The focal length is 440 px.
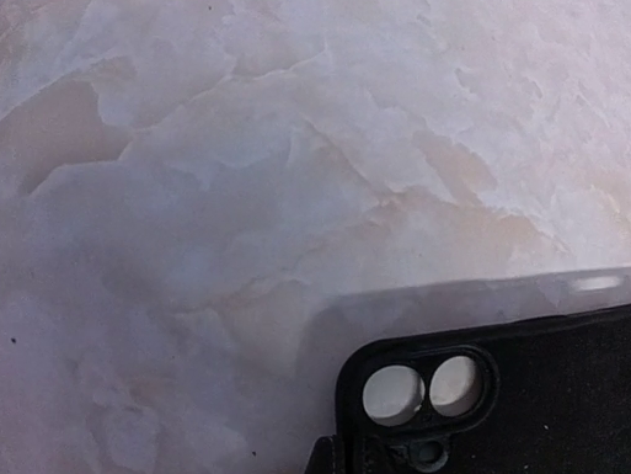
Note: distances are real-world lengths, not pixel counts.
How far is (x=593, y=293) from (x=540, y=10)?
11.4cm

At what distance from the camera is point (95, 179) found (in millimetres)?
98

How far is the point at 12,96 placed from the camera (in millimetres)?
96

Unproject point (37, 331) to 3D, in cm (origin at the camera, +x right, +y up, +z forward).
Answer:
(-6.8, -2.3, 8.9)

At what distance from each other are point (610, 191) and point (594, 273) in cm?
3.4

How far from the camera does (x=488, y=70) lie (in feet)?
0.427

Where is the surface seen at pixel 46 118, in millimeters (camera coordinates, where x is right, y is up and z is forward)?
(-72, 31, 97)

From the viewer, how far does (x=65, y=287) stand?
9.3 centimetres

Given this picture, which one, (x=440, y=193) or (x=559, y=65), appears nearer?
(x=440, y=193)

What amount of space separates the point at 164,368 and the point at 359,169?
7.0 cm

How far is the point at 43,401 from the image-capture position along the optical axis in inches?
3.41

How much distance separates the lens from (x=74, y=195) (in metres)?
0.096

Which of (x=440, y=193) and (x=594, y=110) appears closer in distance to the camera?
(x=440, y=193)

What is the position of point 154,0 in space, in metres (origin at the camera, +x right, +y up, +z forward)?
(-0.048, 0.069, 0.109)

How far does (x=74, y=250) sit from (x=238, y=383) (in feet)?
0.167

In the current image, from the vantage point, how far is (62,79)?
0.100 m

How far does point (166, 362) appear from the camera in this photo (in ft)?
0.312

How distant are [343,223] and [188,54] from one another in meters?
0.062

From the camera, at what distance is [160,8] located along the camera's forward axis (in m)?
0.109

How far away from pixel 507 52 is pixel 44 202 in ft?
0.498

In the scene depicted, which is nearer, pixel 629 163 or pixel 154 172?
pixel 154 172
